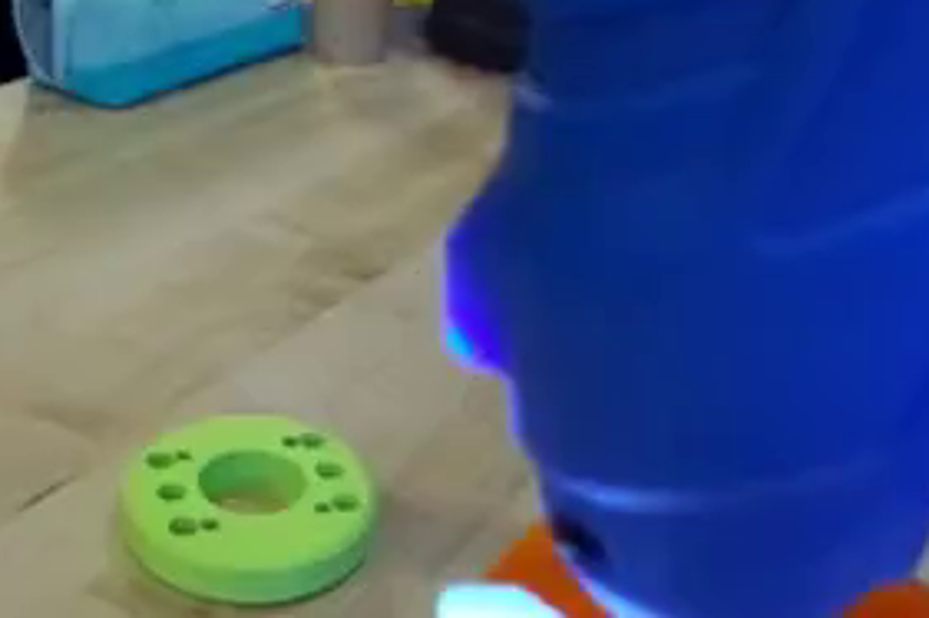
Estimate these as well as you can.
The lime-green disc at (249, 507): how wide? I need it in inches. ~3.5 in
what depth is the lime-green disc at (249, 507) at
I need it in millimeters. ~442 mm
